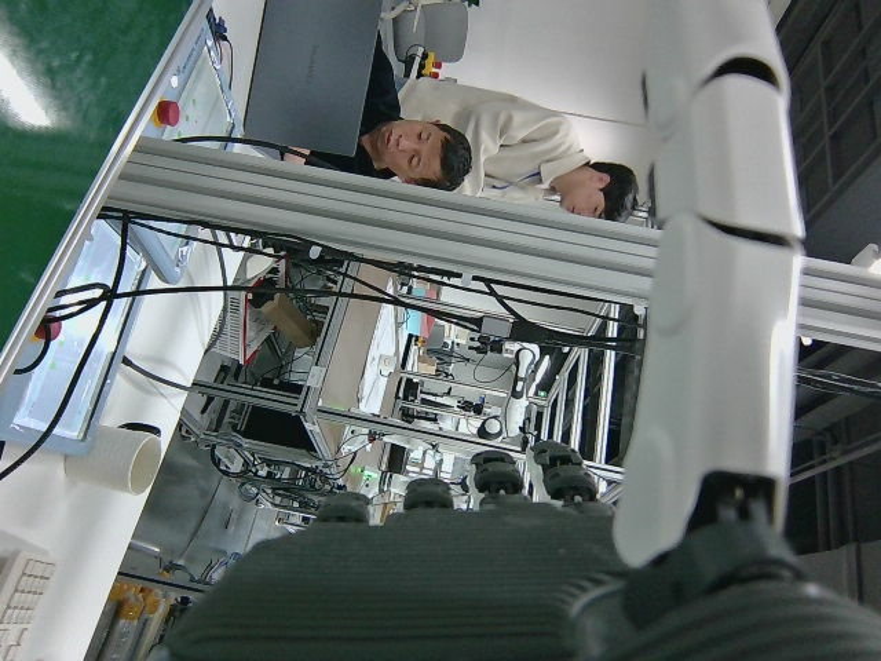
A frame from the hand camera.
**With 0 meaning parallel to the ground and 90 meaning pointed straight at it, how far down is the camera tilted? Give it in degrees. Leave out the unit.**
3

